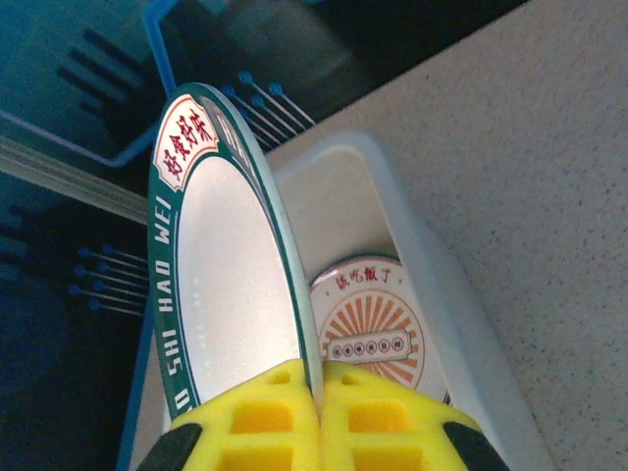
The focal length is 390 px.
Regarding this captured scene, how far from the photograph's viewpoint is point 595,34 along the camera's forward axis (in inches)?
13.96

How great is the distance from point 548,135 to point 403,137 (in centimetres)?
15.9

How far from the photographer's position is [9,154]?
0.630 metres

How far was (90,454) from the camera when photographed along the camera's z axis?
24.71 inches

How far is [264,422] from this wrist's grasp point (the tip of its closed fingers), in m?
0.023

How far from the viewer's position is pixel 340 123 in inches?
21.72

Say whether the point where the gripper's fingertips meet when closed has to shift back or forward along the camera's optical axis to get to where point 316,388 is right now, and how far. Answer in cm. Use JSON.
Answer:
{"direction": "back", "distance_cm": 1.9}

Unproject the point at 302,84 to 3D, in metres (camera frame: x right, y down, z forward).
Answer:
(-0.017, -0.212, 0.525)

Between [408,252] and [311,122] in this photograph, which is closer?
[408,252]

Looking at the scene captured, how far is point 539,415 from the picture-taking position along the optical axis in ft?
0.936

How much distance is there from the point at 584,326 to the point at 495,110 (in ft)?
0.749

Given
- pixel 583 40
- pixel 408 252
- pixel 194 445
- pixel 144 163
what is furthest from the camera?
pixel 144 163

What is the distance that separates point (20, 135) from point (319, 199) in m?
0.592

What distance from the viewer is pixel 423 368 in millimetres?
307

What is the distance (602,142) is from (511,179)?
7.4 cm

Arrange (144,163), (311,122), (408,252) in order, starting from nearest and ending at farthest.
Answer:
(408,252)
(311,122)
(144,163)

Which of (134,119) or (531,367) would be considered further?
(134,119)

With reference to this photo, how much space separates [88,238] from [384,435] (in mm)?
788

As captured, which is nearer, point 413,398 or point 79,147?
point 413,398

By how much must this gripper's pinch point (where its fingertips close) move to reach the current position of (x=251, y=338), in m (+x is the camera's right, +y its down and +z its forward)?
(-0.028, 0.007, 0.069)

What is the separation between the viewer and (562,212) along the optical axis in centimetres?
32.2

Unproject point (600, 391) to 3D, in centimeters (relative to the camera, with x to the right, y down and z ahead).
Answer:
(20.1, 10.7, 26.8)

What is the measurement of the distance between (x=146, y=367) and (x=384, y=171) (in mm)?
635

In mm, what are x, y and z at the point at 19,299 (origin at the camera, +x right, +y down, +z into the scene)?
(-474, 97, 607)

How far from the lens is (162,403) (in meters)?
0.605

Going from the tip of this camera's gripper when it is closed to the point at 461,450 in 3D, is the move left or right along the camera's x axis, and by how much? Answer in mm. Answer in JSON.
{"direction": "right", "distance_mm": 20}

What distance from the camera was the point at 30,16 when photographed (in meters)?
0.443
